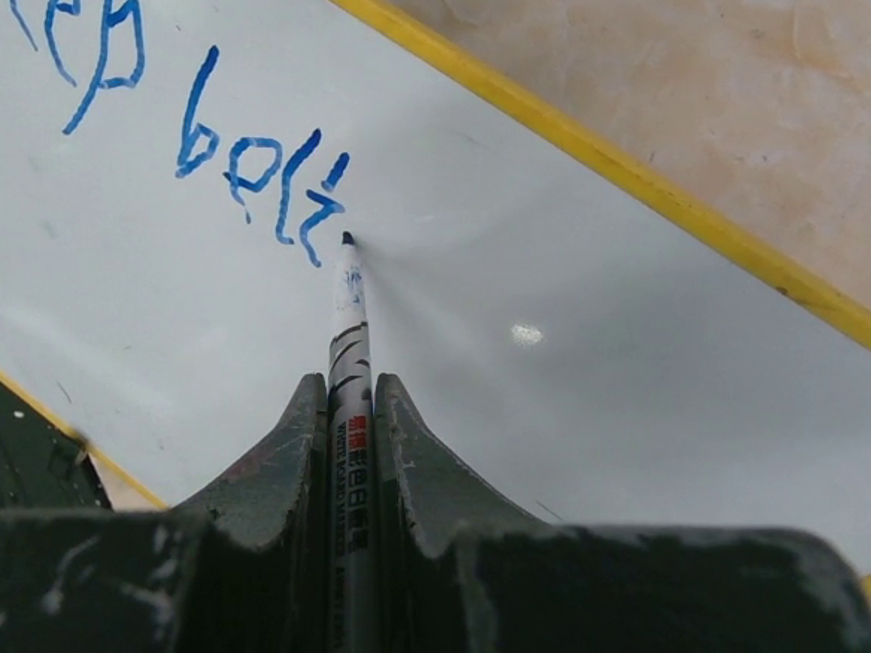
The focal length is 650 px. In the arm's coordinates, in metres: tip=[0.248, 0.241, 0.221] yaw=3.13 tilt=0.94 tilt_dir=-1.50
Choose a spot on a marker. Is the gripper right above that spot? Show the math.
Marker: pixel (342, 407)
Where the gripper would land: (408, 363)
Gap right in the image ≈ 0.001 m
Gap up in the image ≈ -0.002 m
Image right, in the arm's axes = (cos(yaw), sin(yaw)) = (cos(3.13), sin(3.13)) = (-1.000, 0.012)
Image up, in the arm's axes = (-sin(yaw), cos(yaw)) = (-0.012, -1.000)
Move = gap right * image right + gap up * image up = 0.001 * (-1.000, 0.012) + (-0.002) * (-0.012, -1.000) = (-0.001, 0.002) m
Goal = tip + move = (0.248, 0.241) + (-0.001, 0.002) = (0.247, 0.243) m
Distance to move = sqrt((-0.001)^2 + 0.002^2) = 0.002 m
Lined up (within 0.02 m)? 0.002 < 0.02, so yes
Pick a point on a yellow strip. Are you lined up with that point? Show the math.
Yellow strip: pixel (601, 157)
Where the gripper would land: (408, 363)
Gap right in the image ≈ 0.055 m
Gap up in the image ≈ 0.053 m
Image right, in the arm's axes = (cos(yaw), sin(yaw)) = (cos(3.13), sin(3.13)) = (-1.000, 0.012)
Image up, in the arm's axes = (-sin(yaw), cos(yaw)) = (-0.012, -1.000)
Move = gap right * image right + gap up * image up = 0.055 * (-1.000, 0.012) + 0.053 * (-0.012, -1.000) = (-0.056, -0.052) m
Goal = tip + move = (0.248, 0.241) + (-0.056, -0.052) = (0.192, 0.189) m
Distance to move = sqrt((-0.056)^2 + (-0.052)^2) = 0.076 m
Lined up (within 0.02 m)? 0.076 >= 0.02, so no
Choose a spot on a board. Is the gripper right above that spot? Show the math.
Board: pixel (188, 122)
Where the gripper would land: (408, 363)
Gap right in the image ≈ -0.058 m
Gap up in the image ≈ 0.077 m
Image right, in the arm's axes = (cos(yaw), sin(yaw)) = (cos(3.13), sin(3.13)) = (-1.000, 0.012)
Image up, in the arm's axes = (-sin(yaw), cos(yaw)) = (-0.012, -1.000)
Move = gap right * image right + gap up * image up = -0.058 * (-1.000, 0.012) + 0.077 * (-0.012, -1.000) = (0.057, -0.078) m
Goal = tip + move = (0.248, 0.241) + (0.057, -0.078) = (0.305, 0.163) m
Distance to move = sqrt(0.057^2 + (-0.078)^2) = 0.097 m
Lined up (within 0.02 m)? 0.097 >= 0.02, so no
